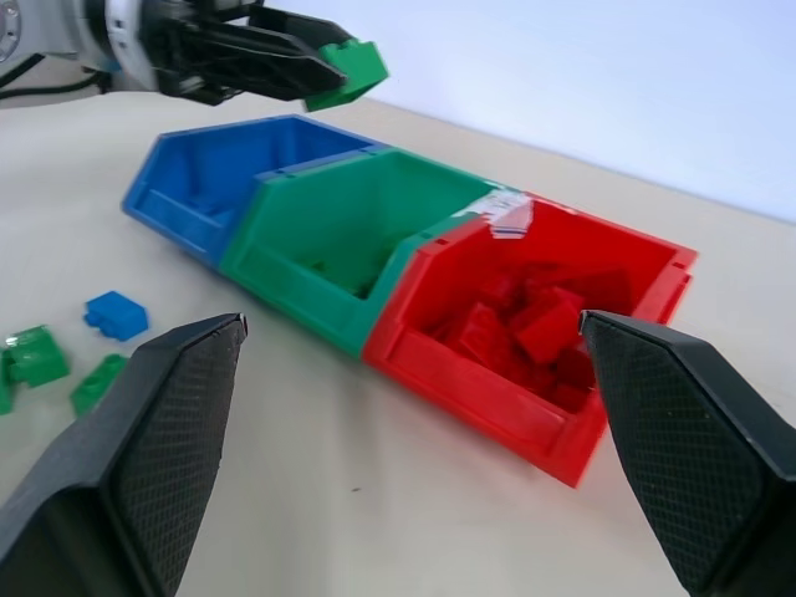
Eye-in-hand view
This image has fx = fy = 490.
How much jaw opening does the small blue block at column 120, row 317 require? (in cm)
Looks like 2.3 centimetres.

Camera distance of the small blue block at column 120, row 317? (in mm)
281 millimetres or so.

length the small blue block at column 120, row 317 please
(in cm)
Best guess, 3.5 centimetres.

